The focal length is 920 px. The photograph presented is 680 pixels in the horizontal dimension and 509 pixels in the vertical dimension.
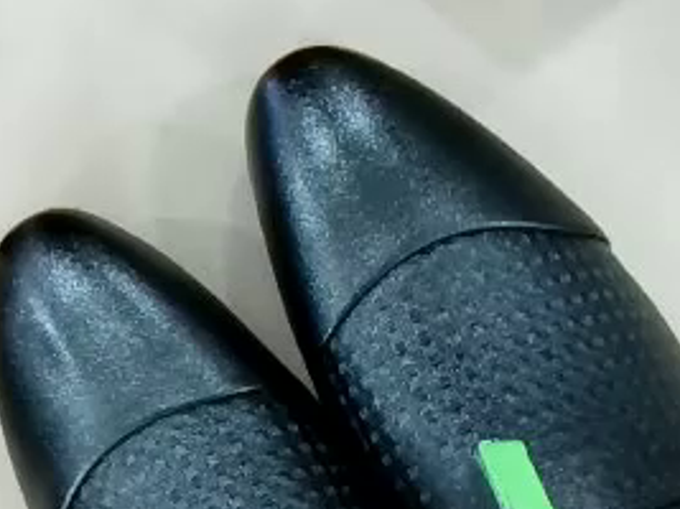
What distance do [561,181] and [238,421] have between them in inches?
4.70

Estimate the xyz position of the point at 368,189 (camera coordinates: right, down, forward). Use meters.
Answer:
(0.007, -0.015, 0.218)

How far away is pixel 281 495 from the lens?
0.648 ft

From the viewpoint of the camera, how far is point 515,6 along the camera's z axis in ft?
0.877

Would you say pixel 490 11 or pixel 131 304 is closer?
pixel 131 304

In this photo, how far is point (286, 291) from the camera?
0.227 m

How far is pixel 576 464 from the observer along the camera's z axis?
0.187 metres

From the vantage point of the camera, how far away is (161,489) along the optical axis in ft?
0.670

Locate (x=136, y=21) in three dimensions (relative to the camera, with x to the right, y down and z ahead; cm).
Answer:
(-6.0, -6.9, 26.3)

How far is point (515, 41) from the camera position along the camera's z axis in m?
0.266

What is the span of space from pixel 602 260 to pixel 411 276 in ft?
0.165

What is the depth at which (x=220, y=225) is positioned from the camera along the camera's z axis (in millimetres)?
259

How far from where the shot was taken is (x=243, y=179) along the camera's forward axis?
0.853 feet

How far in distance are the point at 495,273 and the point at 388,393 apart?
0.124 ft

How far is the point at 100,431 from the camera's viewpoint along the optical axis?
211 mm

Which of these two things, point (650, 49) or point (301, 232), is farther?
point (650, 49)

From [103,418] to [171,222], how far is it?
0.221 feet

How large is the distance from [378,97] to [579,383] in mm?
83

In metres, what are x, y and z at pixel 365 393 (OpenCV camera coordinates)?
(0.006, 0.032, 0.209)

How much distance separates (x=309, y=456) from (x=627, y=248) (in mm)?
118

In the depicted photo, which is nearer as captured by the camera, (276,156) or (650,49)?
(276,156)
